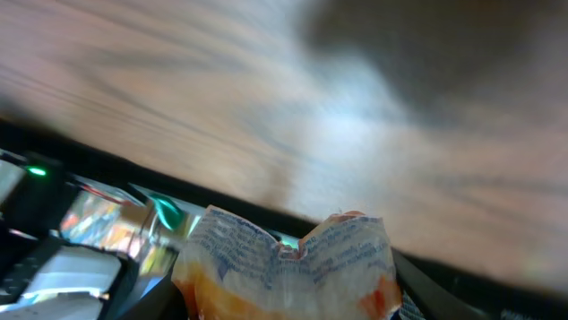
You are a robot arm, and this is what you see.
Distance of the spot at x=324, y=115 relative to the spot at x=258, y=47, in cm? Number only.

3.9

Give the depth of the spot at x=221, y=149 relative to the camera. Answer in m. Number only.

0.191

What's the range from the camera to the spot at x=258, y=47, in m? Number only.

0.098

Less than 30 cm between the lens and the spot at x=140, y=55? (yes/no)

Yes.

